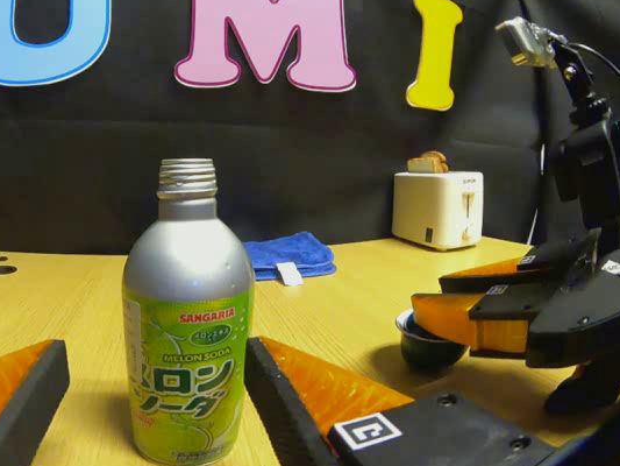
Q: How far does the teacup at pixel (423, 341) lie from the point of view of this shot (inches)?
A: Around 10.9 in.
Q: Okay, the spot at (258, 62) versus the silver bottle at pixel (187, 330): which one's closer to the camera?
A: The silver bottle at pixel (187, 330).
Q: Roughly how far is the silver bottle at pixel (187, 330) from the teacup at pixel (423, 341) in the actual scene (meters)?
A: Around 0.201 m.
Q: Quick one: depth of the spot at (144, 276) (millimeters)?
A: Around 144 mm.
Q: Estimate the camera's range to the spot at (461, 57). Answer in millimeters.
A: Around 796 mm.
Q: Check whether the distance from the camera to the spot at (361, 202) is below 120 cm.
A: Yes.
